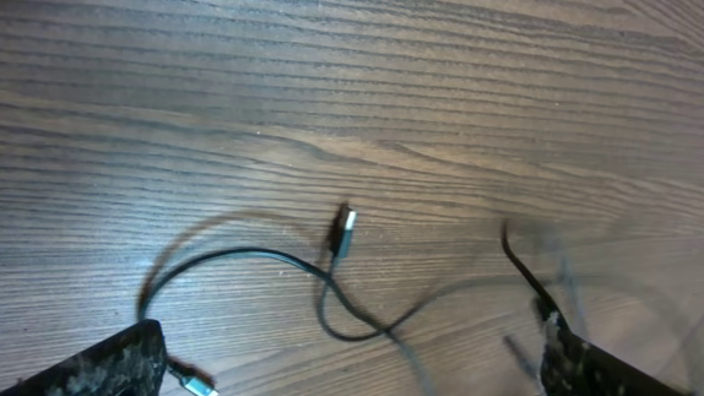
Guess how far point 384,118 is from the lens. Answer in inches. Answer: ~9.2 inches
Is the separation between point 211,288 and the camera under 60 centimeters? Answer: yes
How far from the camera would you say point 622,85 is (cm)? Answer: ~31.8 centimeters
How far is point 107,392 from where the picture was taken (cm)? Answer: ~7.5 centimeters
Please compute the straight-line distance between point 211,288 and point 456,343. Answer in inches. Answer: ~10.3 inches
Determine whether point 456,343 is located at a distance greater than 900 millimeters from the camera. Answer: no
